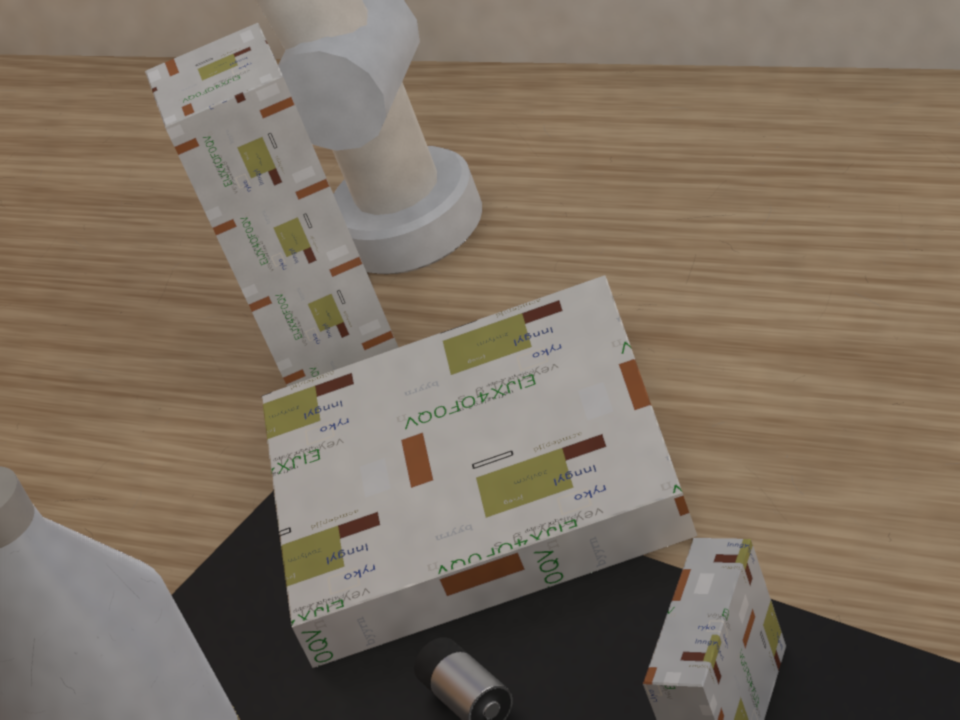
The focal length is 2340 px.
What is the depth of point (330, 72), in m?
1.371
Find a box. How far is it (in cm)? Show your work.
Position in the image: (467, 472)
Edge pixels: (280, 534), (651, 405)
Size in pixels = sqrt((651 - 280)^2 + (534 - 405)^2) = 393 px
True size: about 20.9 cm
Distance = focal length * true size / size in pixels = 2340 * 20.9 / 393 = 124.4 cm
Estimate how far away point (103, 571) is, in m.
0.898
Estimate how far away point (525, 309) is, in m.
1.332
